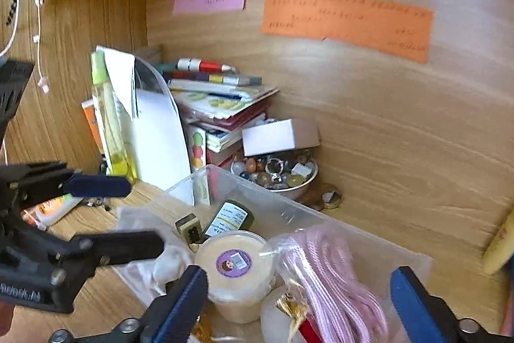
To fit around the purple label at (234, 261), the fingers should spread 29mm.
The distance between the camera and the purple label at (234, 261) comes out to 213mm.
